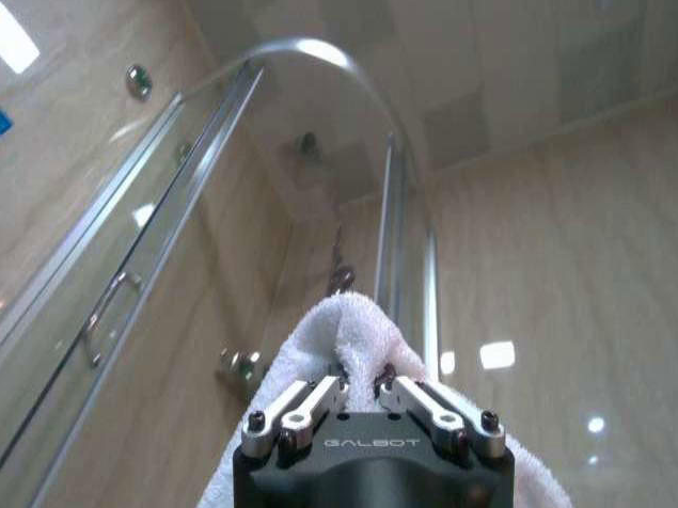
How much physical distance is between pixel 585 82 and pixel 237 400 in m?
1.461

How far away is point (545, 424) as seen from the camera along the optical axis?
0.819 meters

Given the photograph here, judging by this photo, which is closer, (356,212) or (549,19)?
(549,19)

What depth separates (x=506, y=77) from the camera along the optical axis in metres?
1.219

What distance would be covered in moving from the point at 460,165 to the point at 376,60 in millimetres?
474

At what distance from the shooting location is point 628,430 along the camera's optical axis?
746 millimetres

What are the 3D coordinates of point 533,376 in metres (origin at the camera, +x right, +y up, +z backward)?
(0.505, -0.238, -0.886)

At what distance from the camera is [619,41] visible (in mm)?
1108

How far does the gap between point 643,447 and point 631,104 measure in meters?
0.929

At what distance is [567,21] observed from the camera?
3.636 ft

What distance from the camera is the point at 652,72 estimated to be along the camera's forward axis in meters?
1.139

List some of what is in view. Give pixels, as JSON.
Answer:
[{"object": "towel", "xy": [345, 333]}]

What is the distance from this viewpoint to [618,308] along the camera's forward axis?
882 millimetres

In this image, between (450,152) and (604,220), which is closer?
(604,220)

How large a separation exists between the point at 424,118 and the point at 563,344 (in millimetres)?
770

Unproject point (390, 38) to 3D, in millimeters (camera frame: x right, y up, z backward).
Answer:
(180, 567, -1216)

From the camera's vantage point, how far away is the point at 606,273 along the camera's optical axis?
0.941 m

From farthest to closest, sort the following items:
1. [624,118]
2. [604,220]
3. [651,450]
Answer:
[624,118] → [604,220] → [651,450]
